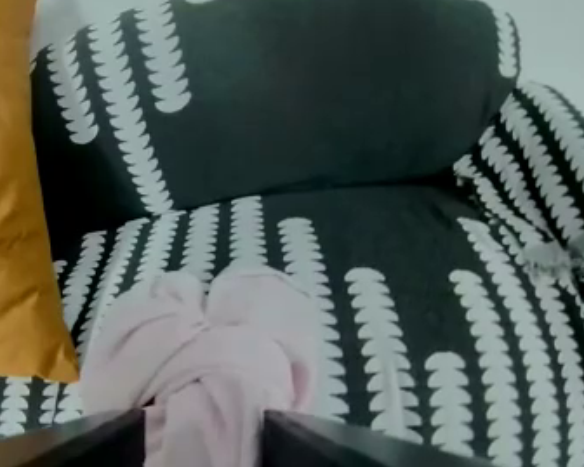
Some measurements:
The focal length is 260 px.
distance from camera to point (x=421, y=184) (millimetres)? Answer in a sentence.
The distance between the lens and point (x=421, y=184) is 447mm.
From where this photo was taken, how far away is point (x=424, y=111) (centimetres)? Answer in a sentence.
The depth of point (x=424, y=111) is 39.7cm.
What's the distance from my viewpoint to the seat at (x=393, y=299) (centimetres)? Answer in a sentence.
From where the picture was taken, the seat at (x=393, y=299) is about 28.8cm away.
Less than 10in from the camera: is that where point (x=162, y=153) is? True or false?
false
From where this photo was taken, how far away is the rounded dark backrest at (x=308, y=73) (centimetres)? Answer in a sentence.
The z-distance from the camera to the rounded dark backrest at (x=308, y=73) is 33.8cm.
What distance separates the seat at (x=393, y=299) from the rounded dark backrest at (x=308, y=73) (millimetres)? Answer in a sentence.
The Euclidean distance from the seat at (x=393, y=299) to the rounded dark backrest at (x=308, y=73) measures 295mm.
